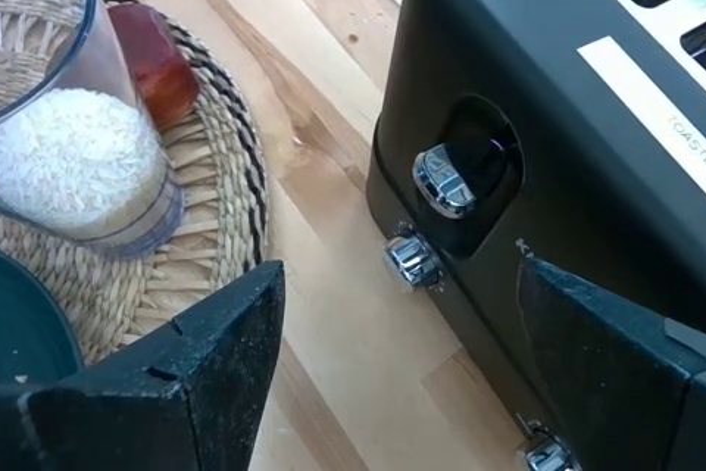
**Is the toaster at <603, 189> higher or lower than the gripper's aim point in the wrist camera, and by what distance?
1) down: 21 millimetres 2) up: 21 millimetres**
2)

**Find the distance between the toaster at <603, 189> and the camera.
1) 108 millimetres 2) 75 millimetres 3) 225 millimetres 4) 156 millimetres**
1)

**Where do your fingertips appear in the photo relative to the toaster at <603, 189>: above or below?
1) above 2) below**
2)

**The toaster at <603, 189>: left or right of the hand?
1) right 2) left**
1)

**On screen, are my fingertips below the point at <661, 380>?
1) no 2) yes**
1)

